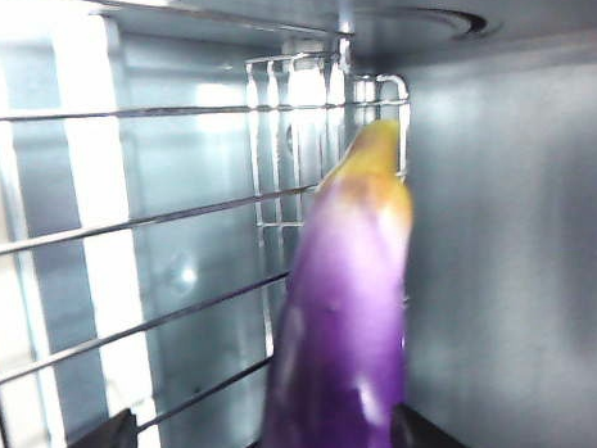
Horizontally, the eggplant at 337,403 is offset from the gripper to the right.
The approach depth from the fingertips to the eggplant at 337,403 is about 0.5 centimeters.
